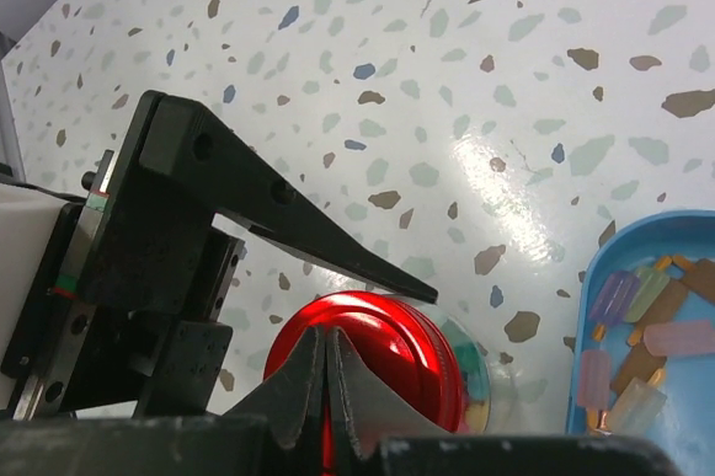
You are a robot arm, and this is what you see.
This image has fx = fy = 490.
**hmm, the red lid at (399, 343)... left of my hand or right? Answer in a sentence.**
In this image, the red lid at (399, 343) sits on the gripper's right.

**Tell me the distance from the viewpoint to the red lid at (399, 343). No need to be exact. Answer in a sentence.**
The red lid at (399, 343) is at a depth of 141 millimetres.

